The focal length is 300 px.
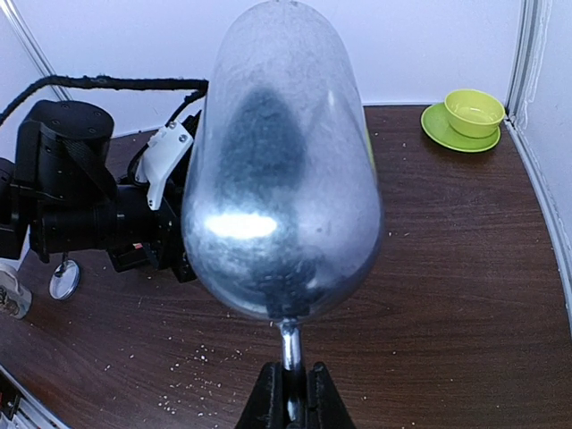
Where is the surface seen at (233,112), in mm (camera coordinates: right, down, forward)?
(-16, -27, 79)

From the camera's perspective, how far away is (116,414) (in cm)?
31.1

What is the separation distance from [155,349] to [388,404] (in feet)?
1.016

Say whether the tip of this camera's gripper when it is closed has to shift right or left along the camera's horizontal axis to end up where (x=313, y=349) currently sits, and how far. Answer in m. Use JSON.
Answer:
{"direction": "right", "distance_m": 0.025}

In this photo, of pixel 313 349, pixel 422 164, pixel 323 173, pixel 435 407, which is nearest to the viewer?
pixel 323 173

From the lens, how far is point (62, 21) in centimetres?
52.4

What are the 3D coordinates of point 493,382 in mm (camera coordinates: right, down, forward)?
(225, 189, 246)

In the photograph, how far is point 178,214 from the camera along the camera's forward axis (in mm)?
245

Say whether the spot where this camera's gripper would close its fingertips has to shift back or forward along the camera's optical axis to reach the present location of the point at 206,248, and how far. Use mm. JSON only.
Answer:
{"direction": "back", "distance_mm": 18}

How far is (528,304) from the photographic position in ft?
0.933

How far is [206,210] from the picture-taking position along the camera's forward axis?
0.243 feet

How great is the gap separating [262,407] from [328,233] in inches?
1.85

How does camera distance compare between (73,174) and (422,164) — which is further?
(422,164)

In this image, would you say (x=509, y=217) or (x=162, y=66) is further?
(x=162, y=66)

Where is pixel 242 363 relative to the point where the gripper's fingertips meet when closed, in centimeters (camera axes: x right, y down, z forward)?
(-6.0, 12.9, 24.3)

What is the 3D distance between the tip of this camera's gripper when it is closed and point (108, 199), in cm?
20.7

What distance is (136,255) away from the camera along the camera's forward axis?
0.440m

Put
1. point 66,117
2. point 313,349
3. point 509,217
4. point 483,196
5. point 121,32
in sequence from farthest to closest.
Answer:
1. point 121,32
2. point 483,196
3. point 509,217
4. point 313,349
5. point 66,117

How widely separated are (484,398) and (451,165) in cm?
35.0

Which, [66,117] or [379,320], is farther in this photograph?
[379,320]

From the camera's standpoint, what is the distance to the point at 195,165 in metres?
0.084

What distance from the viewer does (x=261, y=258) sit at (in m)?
0.069

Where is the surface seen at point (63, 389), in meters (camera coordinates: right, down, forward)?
(-0.377, 0.293, 0.343)

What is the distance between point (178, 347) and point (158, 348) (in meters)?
0.033

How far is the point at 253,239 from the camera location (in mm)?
69
